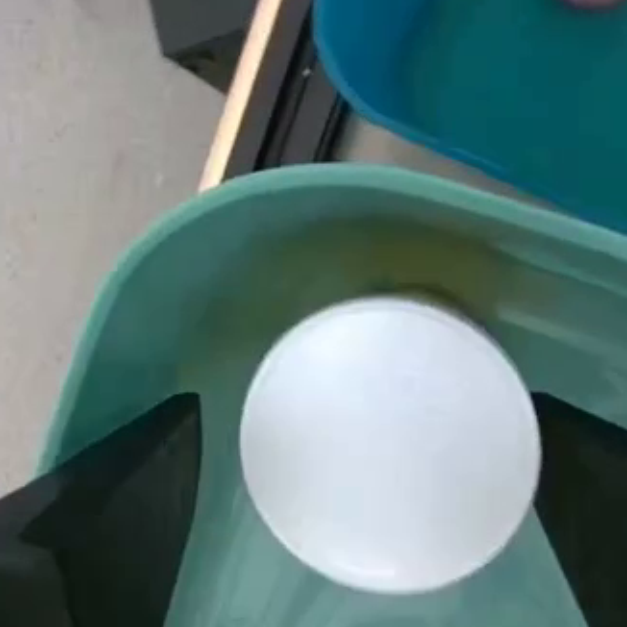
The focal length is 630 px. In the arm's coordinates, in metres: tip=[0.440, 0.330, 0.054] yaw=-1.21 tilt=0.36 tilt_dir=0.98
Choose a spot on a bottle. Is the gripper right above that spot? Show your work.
Bottle: at (389, 443)
Where the gripper would land: (364, 423)
Gap right in the picture ≈ 0.006 m
Gap up in the picture ≈ 0.002 m
Picture right, in the arm's axes = (cos(yaw), sin(yaw)) = (cos(-1.21), sin(-1.21)) = (0.353, -0.936)
Picture up, in the arm's axes = (-sin(yaw), cos(yaw)) = (0.936, 0.353)
Move = gap right * picture right + gap up * picture up = 0.006 * (0.353, -0.936) + 0.002 * (0.936, 0.353) = (0.004, -0.005) m
Goal = tip + move = (0.440, 0.330) + (0.004, -0.005) = (0.444, 0.325) m
Length of the move = sqrt(0.004^2 + (-0.005)^2) = 0.006 m
Lined up (within 0.02 m)? 0.006 < 0.02, so yes
